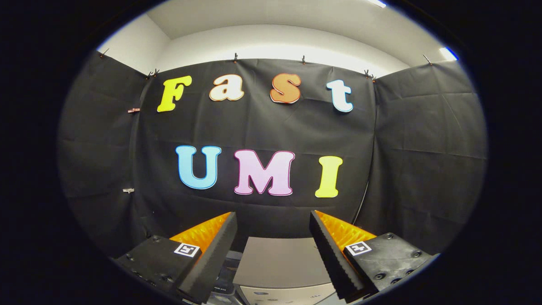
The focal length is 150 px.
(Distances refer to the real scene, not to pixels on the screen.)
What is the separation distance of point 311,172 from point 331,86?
26.58 inches

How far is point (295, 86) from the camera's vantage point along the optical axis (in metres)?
0.87

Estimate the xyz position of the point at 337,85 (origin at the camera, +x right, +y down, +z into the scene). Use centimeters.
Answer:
(45.9, -53.9, 86.2)

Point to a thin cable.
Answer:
[360, 209]

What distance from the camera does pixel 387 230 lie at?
1.934ft

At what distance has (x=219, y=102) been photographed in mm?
868

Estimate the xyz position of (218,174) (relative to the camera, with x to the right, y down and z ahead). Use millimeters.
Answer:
(-326, 157, 872)

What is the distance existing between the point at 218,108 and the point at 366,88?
108.6 centimetres

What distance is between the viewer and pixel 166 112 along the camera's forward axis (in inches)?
33.72

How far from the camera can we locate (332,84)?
0.86 m

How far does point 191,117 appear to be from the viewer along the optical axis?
864 millimetres

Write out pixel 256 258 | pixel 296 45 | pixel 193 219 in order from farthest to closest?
1. pixel 296 45
2. pixel 193 219
3. pixel 256 258

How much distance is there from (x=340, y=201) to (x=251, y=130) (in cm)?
79.0

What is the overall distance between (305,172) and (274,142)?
11.04 inches

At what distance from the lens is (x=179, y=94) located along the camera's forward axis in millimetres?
857

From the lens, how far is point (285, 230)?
85.9 cm

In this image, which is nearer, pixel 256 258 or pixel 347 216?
pixel 256 258

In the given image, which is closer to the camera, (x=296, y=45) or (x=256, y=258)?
(x=256, y=258)

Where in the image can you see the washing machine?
[282, 262]
